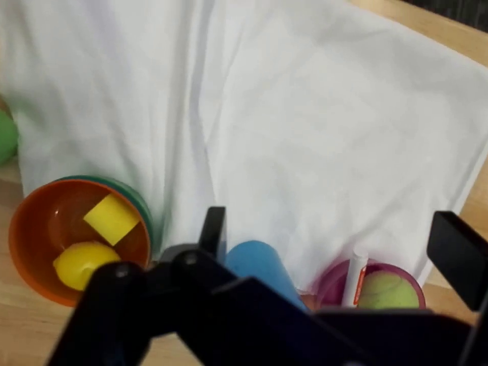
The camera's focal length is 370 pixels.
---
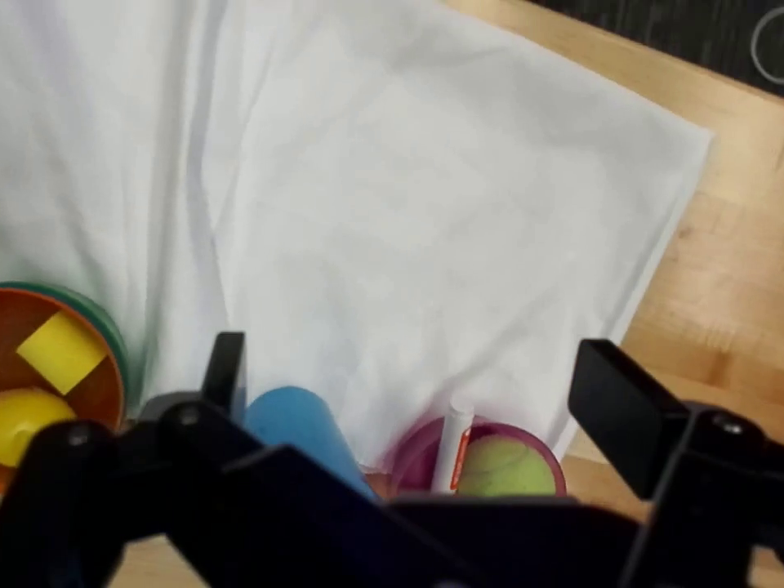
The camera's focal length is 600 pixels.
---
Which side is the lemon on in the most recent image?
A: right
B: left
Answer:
B
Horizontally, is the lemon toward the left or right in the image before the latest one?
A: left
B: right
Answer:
A
